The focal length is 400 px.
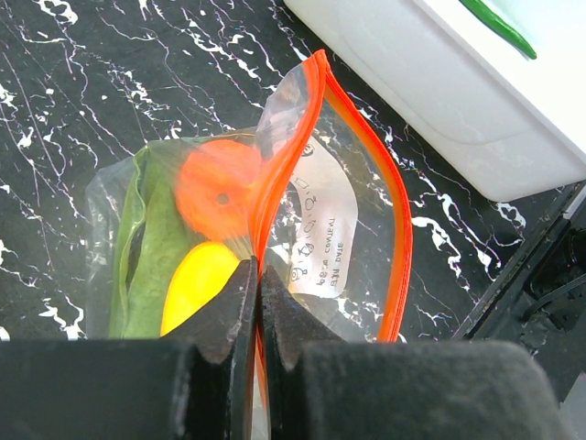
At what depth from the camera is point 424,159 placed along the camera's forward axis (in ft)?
1.56

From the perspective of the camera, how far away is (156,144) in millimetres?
367

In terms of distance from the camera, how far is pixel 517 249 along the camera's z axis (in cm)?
48.1

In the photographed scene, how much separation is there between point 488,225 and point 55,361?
1.673 ft

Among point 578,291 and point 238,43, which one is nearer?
point 238,43

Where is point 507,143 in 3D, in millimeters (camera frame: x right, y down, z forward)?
(206, -74, 396)

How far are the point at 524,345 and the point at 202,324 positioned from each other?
463mm

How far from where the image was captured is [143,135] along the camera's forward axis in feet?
1.23

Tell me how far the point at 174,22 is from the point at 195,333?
16.91 inches

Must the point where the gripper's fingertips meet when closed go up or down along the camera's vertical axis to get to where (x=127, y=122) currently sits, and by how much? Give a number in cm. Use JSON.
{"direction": "up", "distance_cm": 11.5}

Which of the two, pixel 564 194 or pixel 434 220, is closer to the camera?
pixel 434 220

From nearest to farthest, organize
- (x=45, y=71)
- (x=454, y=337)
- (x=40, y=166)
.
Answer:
(x=40, y=166)
(x=45, y=71)
(x=454, y=337)

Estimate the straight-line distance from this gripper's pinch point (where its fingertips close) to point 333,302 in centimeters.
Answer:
25.4

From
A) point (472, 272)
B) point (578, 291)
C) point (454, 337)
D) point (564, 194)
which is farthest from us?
point (564, 194)

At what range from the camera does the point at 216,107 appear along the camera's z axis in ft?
1.34

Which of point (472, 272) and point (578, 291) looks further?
point (578, 291)

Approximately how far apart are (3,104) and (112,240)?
0.16 metres

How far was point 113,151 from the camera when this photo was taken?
36.0 centimetres

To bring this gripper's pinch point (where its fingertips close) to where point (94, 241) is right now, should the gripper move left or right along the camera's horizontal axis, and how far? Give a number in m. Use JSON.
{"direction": "left", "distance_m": 0.160}

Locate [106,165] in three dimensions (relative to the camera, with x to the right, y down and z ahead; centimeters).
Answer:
(-17.2, -5.0, 35.4)

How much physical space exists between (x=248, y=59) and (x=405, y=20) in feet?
0.55

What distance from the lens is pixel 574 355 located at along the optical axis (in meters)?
0.46

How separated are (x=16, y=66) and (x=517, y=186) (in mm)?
513

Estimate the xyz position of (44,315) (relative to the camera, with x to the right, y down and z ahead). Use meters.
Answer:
(-0.201, 0.077, 0.303)

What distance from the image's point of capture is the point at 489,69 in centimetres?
34.2

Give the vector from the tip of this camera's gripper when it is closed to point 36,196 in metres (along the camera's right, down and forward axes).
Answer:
(-0.210, -0.041, 0.178)

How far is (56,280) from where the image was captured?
31.3 centimetres
